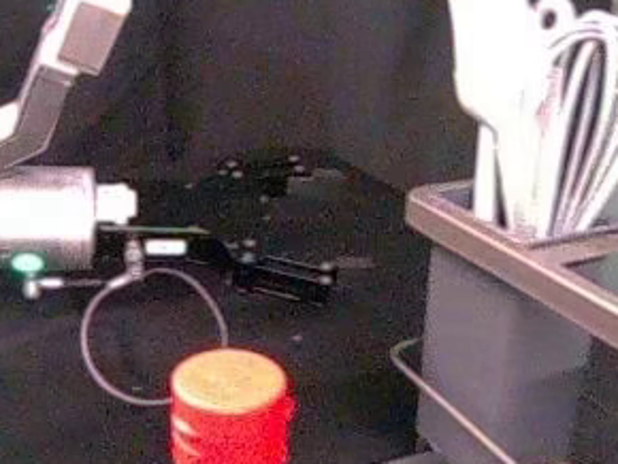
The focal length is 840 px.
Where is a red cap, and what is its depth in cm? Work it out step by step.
Location: (231, 396)
Endpoints: (171, 418), (290, 418)
Span in pixels = 290 - 171 = 119 px
Actual span ≈ 3.0 cm
Depth = focal length × actual span / span in pixels = 840 × 3.0 / 119 = 21.2 cm
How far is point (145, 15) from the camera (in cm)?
85.3
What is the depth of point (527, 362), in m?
0.335
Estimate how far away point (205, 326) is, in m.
0.583
